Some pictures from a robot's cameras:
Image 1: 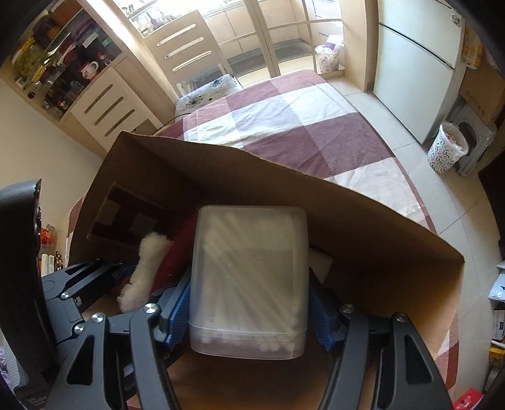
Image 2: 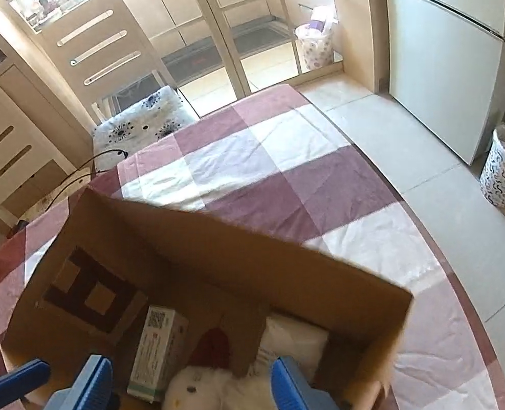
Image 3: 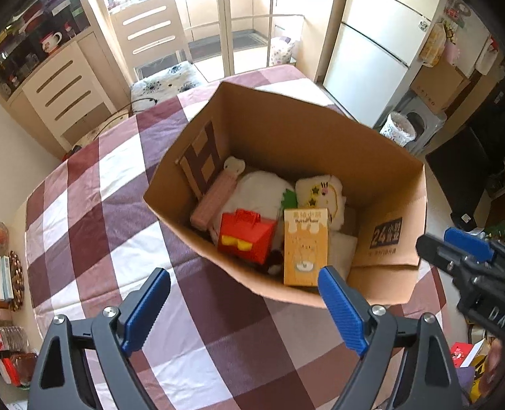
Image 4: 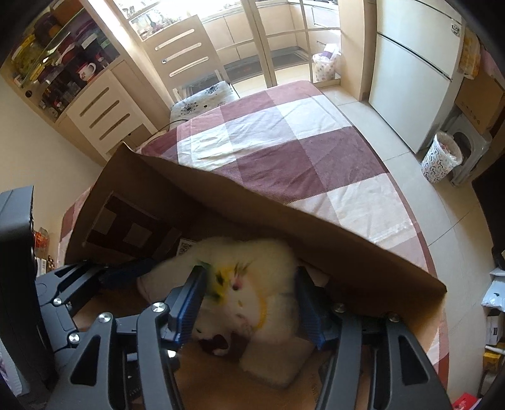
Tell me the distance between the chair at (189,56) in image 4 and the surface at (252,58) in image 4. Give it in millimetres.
895 millimeters.
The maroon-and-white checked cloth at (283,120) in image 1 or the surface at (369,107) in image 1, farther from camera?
The surface at (369,107) in image 1.
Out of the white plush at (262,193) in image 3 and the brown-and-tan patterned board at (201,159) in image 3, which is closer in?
The brown-and-tan patterned board.
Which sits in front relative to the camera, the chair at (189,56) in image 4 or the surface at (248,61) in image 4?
The chair at (189,56) in image 4.
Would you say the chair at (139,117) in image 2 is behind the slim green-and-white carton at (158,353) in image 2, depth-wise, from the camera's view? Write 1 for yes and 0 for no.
1
